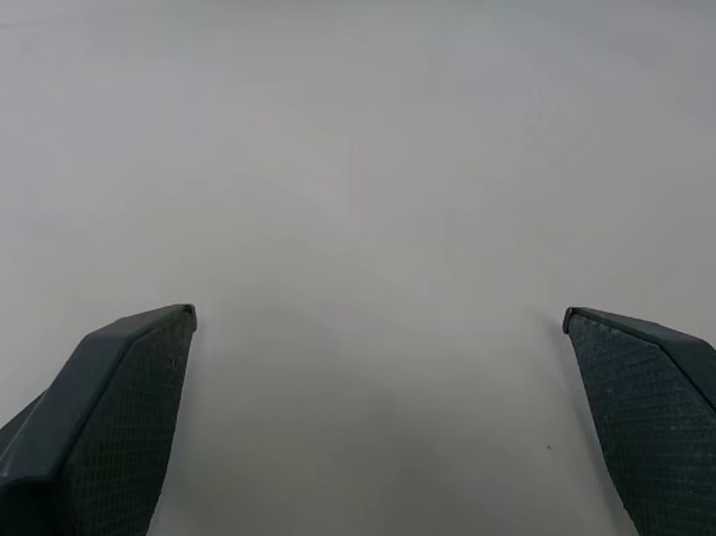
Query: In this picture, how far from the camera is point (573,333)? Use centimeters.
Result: Somewhere near 9.7cm.
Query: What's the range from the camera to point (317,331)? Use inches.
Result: 4.4in.
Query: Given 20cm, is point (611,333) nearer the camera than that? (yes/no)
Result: yes
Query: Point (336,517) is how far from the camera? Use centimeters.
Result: Estimated at 8.8cm.
